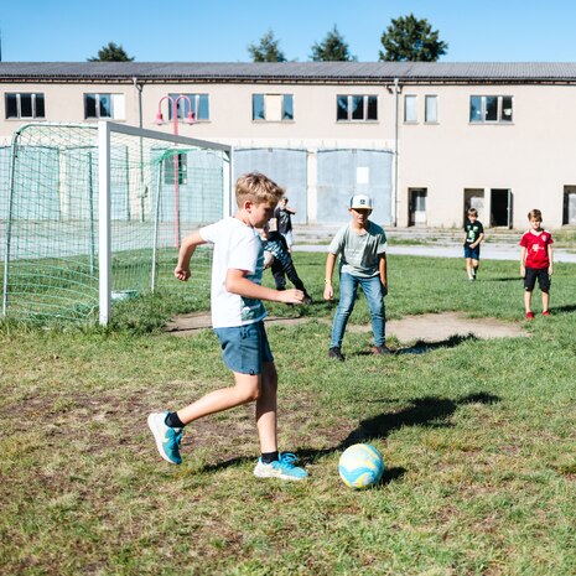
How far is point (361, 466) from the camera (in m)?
4.426
